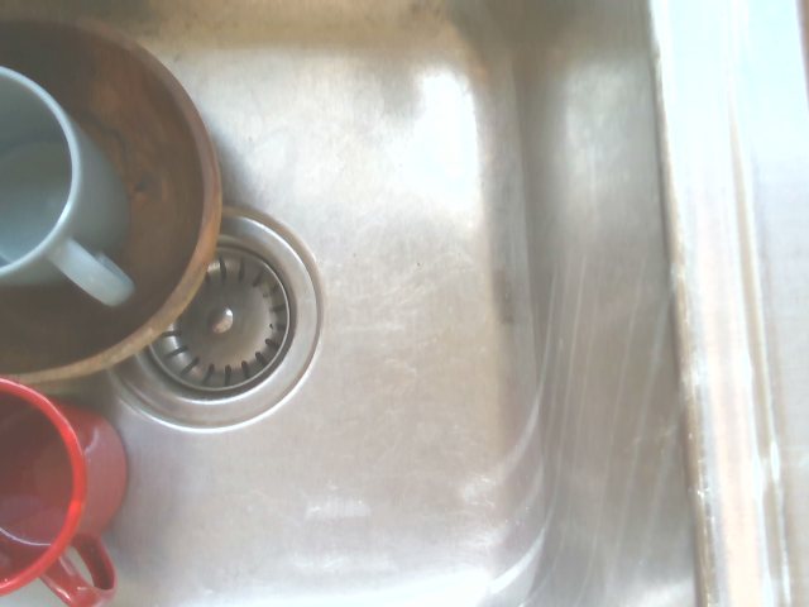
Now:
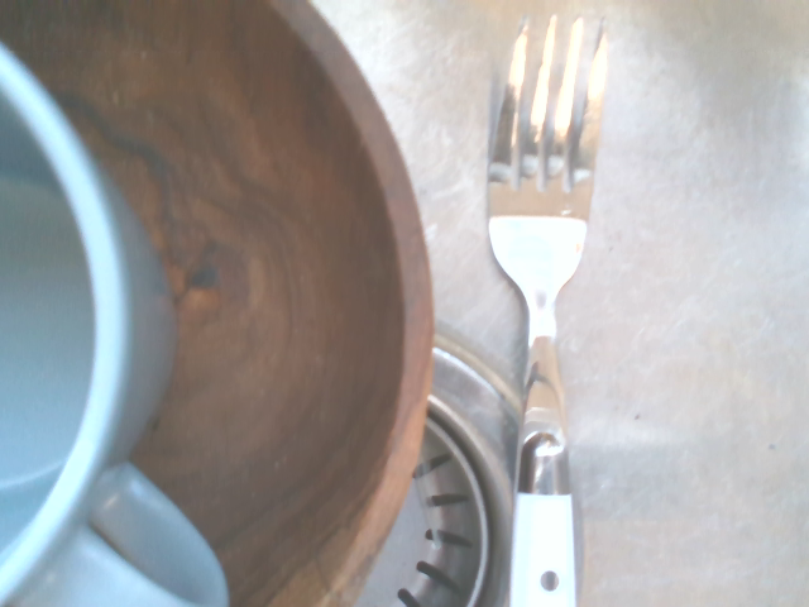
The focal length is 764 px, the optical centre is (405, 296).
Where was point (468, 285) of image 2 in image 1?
[270, 192]
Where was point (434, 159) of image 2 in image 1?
[253, 133]
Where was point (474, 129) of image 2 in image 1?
[272, 118]
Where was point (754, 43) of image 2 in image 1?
[409, 72]
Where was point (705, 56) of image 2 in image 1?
[384, 79]
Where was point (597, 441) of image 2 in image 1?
[333, 265]
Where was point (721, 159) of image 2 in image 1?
[393, 129]
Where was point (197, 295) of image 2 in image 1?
[139, 195]
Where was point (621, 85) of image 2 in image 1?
[343, 95]
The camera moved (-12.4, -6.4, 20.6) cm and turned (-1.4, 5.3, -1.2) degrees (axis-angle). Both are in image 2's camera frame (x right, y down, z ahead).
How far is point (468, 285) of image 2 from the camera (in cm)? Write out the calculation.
Same point in image 1: (270, 192)
Lens distortion: small
Corrected for the turn = (270, 192) rotated by (1.4, -5.3, 1.2) degrees = (198, 167)
Shift in x = 198 − 468 = -270 px
Pixels from centre = 198 − 405 = -207 px
Depth = (focal length × move right − pixels from centre × move ahead) / shift = (764 × (-12.4) − (-207) × 20.6) / (-270) = (-9473.6 − (-4264.2)) / (-270) = -5209.4 / (-270) = 19.3 cm
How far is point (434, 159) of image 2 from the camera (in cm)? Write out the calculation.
Same point in image 1: (253, 133)
Lens distortion: small
Corrected for the turn = (253, 133) rotated by (1.4, -5.3, 1.2) degrees = (181, 105)
Shift in x = 181 − 434 = -253 px
Pixels from centre = 181 − 405 = -224 px
Depth = (focal length × move right − pixels from centre × move ahead) / shift = (764 × (-12.4) − (-224) × 20.6) / (-253) = (-9473.6 − (-4614.4)) / (-253) = -4859.2 / (-253) = 19.2 cm
